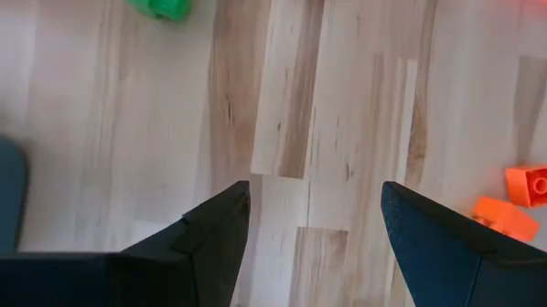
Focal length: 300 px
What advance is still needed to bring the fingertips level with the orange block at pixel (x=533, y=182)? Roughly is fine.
0.12 meters
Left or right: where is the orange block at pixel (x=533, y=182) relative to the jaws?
Right
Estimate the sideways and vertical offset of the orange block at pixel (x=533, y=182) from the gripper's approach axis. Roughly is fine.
0.19 meters right / 0.06 meters down
